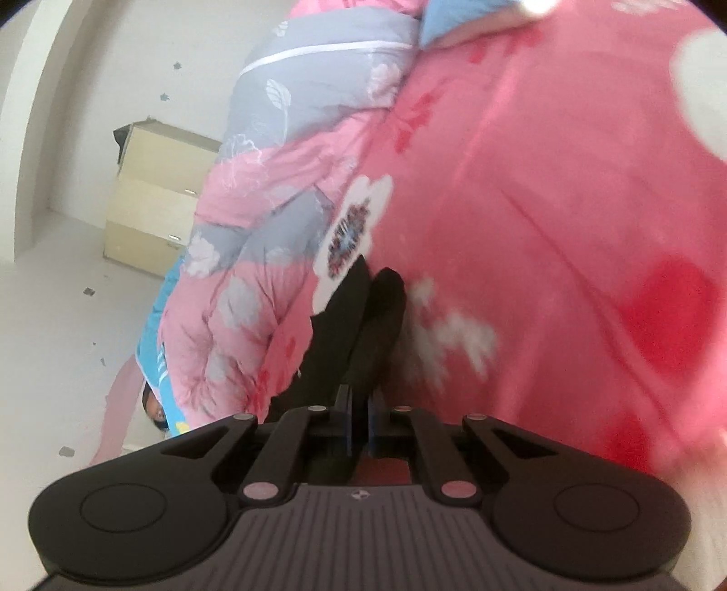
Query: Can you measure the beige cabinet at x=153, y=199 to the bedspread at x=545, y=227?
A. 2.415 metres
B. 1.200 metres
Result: A
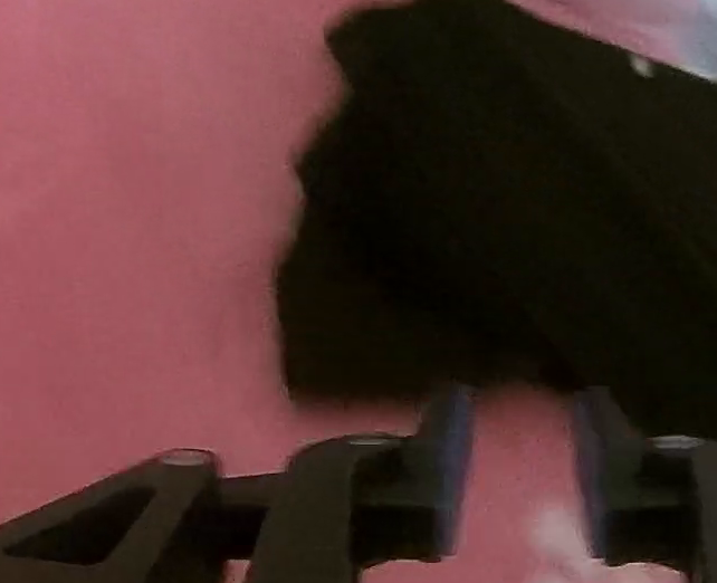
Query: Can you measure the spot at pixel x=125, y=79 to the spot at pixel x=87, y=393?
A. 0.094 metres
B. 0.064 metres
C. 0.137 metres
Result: C
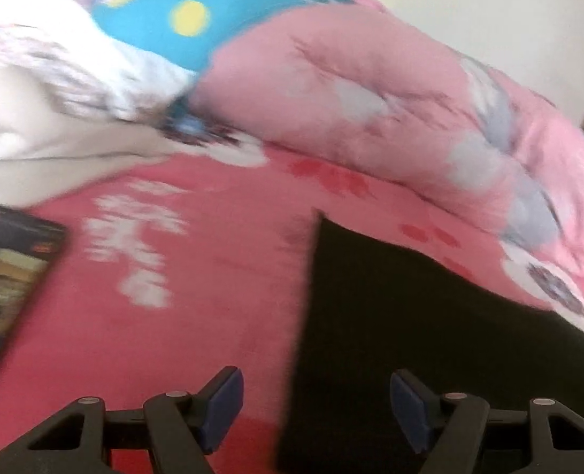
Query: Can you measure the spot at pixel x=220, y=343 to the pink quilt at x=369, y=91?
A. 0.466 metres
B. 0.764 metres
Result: A
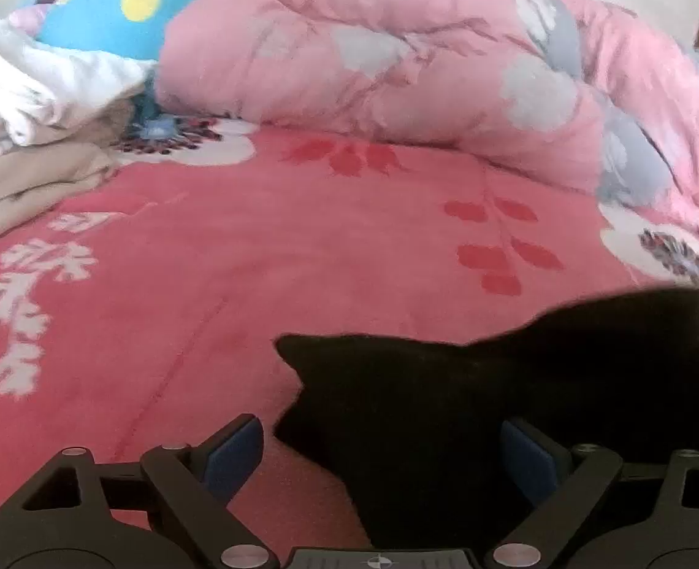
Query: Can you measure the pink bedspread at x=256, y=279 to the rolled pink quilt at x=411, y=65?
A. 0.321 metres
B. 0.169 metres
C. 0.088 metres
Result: A
